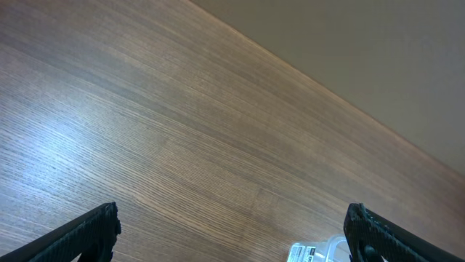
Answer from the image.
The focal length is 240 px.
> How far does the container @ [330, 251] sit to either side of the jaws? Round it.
Looks like 12 centimetres to the right.
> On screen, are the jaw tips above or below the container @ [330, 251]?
The jaw tips appear above the container @ [330, 251] in the photo.
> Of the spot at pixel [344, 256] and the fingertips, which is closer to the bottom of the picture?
The spot at pixel [344, 256] is nearer the bottom of the picture than the fingertips.
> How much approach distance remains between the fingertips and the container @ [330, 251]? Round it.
12 centimetres from the fingertips.
